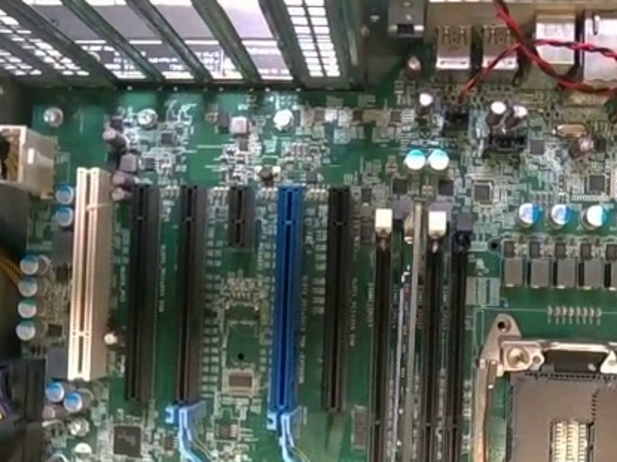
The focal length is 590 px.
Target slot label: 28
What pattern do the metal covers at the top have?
They have rows of small bright perforations.

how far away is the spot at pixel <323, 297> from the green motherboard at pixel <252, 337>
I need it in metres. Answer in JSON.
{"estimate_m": 0.035}

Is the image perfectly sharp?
No, it looks somewhat soft and grainy, so the small printed text is hard to read.

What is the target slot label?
Slot label 28

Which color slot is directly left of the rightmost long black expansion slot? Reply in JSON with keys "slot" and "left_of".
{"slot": "blue slot", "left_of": "rightmost long black expansion slot"}

